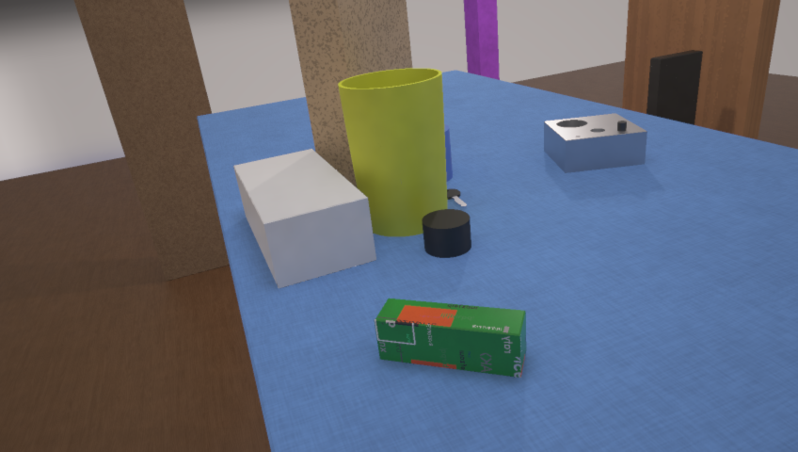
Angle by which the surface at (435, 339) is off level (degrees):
90°
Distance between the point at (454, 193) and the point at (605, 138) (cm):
18.0 cm
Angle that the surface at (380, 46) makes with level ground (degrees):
90°
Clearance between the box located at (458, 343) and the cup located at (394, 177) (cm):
15.5 cm
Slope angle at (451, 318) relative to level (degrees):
0°
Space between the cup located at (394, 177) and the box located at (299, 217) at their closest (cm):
1.3 cm
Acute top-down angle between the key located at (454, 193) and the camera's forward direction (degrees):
14°
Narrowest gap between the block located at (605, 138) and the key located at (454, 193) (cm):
12.6 cm
